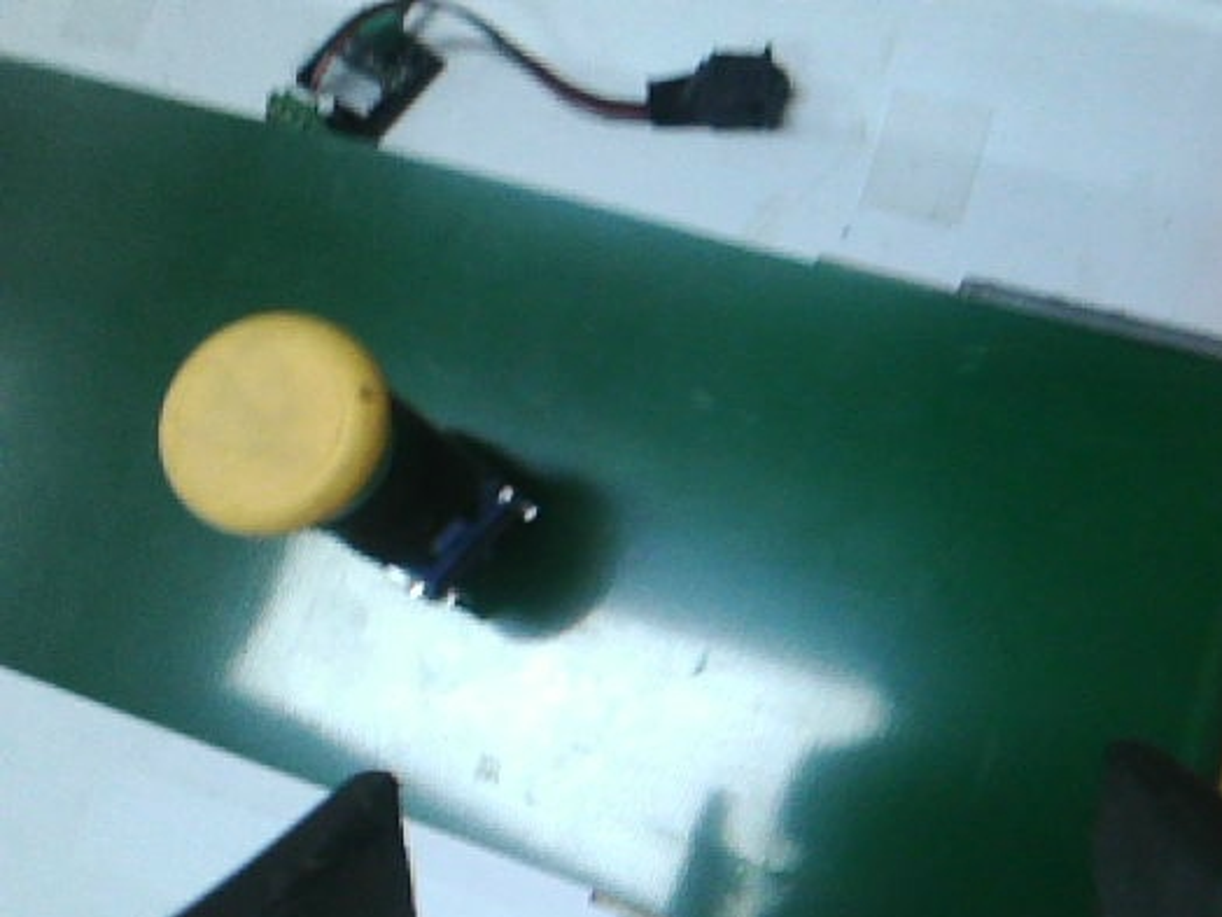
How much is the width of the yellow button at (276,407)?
35mm
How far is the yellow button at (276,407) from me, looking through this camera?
178mm
